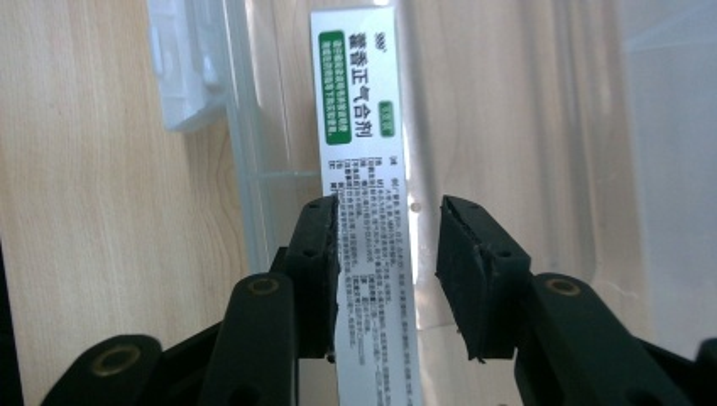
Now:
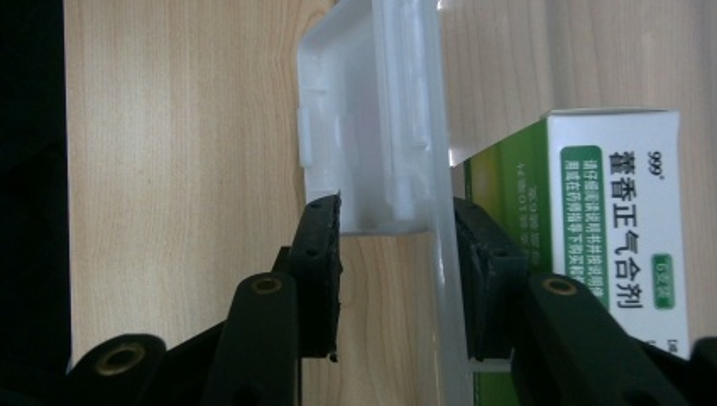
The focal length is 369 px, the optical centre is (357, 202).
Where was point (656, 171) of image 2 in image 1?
[381, 46]
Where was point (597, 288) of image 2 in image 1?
[344, 125]
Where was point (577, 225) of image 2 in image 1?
[330, 85]
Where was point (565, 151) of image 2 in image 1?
[321, 35]
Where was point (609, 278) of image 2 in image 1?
[350, 118]
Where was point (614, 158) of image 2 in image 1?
[352, 38]
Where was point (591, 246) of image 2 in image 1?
[339, 98]
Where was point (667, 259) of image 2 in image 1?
[389, 104]
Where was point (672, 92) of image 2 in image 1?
[496, 23]
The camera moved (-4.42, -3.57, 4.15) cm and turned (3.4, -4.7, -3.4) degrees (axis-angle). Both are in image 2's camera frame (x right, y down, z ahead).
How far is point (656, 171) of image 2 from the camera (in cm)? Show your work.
Same point in image 1: (381, 46)
Lens distortion: small
With the camera's turn undone = (381, 46) rotated by (-3.4, 4.7, 3.4) degrees = (419, 72)
Disparity in x = 419 - 656 = -237 px
Pixels from centre = 419 - 357 = 62 px
Depth = (focal length * move right - pixels from centre * move ahead) / disparity = (369 * (-4.42) - 62 * 4.15) / (-237) = (-1630.98 - 257.3) / (-237) = -1888.28 / (-237) = 8.0 cm
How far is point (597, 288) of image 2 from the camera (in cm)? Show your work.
Same point in image 1: (344, 125)
Lens distortion: small
With the camera's turn undone = (344, 125) rotated by (-3.4, 4.7, 3.4) degrees = (378, 148)
Disparity in x = 378 - 597 = -219 px
Pixels from centre = 378 - 357 = 21 px
Depth = (focal length * move right - pixels from centre * move ahead) / disparity = (369 * (-4.42) - 21 * 4.15) / (-219) = (-1630.98 - 87.15) / (-219) = -1718.13 / (-219) = 7.8 cm
